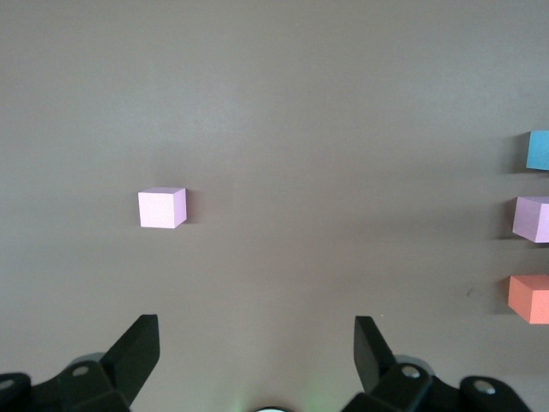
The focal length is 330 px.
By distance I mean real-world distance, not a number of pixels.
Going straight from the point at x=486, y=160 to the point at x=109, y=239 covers 69.7 centimeters.
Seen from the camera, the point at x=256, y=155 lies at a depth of 58.3 centimeters.
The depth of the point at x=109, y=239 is 64.2 centimeters.
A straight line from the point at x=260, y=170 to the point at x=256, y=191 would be 3.9 centimeters long.
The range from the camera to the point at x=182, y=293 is 65.3 centimeters.
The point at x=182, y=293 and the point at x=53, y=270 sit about 26.9 centimeters from each other.
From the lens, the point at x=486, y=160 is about 55.2 centimeters away.
